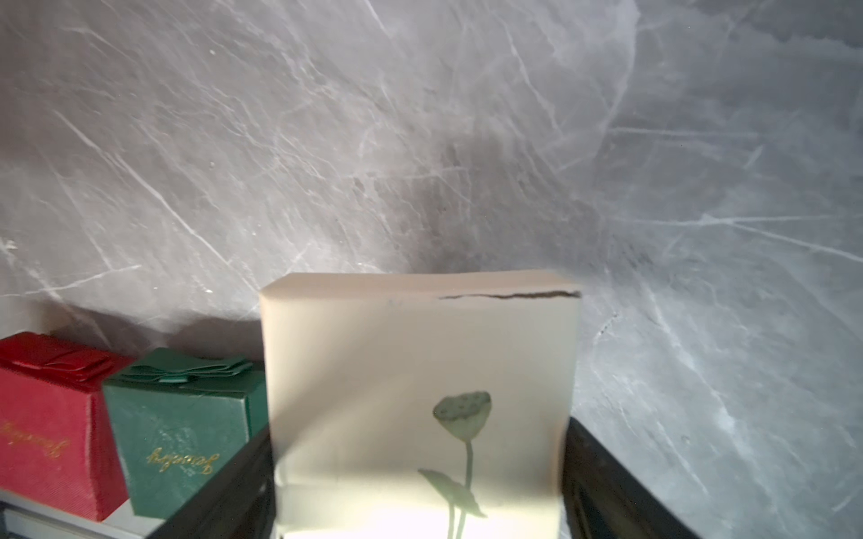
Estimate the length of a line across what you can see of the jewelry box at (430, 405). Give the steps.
True size ≈ 8.3 cm
Edges: (269, 407), (571, 404)
Size in the image = sqrt((571 - 269)^2 + (407 - 404)^2) = 302 px
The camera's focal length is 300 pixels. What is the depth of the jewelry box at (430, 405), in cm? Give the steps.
Distance from the camera = focal length * true size / size in the image = 300 * 8.3 / 302 = 8.2 cm
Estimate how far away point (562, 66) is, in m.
0.14
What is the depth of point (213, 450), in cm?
16.1
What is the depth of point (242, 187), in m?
0.17
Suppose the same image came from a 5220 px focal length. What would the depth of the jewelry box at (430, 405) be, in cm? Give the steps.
Distance from the camera = focal length * true size / size in the image = 5220 * 8.3 / 302 = 143.5 cm
